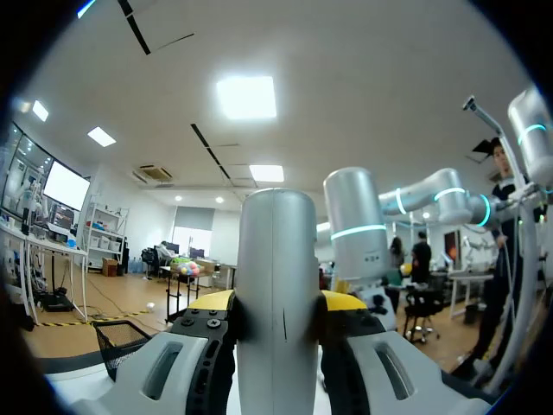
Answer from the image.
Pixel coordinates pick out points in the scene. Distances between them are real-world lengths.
Question: how far between pixel <157, 136> and pixel <201, 123>
Reply in plain English.
Answer: As the crow flies, pixel <157, 136> to pixel <201, 123> is 0.91 metres.

Question: For this image, is the camera closer to pixel <374, 313> or not, when compared with pixel <157, 136>? Answer yes or no.
Answer: yes

Question: how far pixel <387, 162> from pixel <224, 167>
Reply in plain English.
Answer: In the real scene, pixel <387, 162> and pixel <224, 167> are separated by 2.98 metres, point to point.

Question: For this image, determine the depth of pixel <197, 207>. Reply in plain English.
Answer: From the look of it, pixel <197, 207> is 5.52 metres from the camera.

Question: Less than 4 metres from the camera: is that where pixel <367, 140> is? Answer yes or no.
Answer: yes

Question: Would pixel <201, 123> be farther from the viewpoint than pixel <387, 162>? Answer yes or no.
Answer: no

Question: How far does pixel <224, 167> lie from the point of view of this shot? Reply in plain English.
Answer: In this image, the depth of pixel <224, 167> is roughly 3.31 metres.

